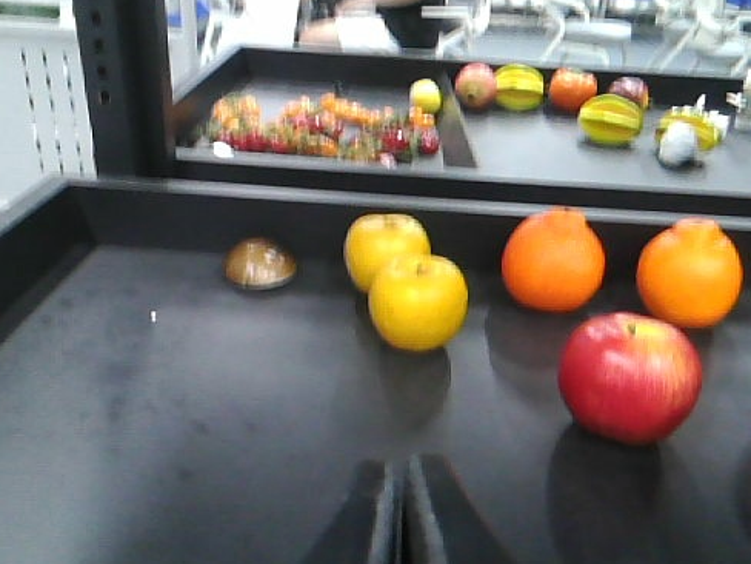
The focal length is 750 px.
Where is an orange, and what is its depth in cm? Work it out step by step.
Position in the image: (690, 270)
Edge pixels: (690, 218), (690, 327)
Size in the image = 327 − 218 = 109 px
Real size ≈ 10.5 cm
Depth = focal length × real size ÷ size in the image = 750 × 10.5 ÷ 109 = 72.2 cm
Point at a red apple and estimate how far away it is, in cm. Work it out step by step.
Position in the image: (474, 85)
Edge pixels: (475, 63), (475, 108)
Size in the image = 108 − 63 = 45 px
Real size ≈ 8.5 cm
Depth = focal length × real size ÷ size in the image = 750 × 8.5 ÷ 45 = 141.7 cm
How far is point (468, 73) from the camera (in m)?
1.474
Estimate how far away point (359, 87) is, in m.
1.577
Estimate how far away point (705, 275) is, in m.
0.687
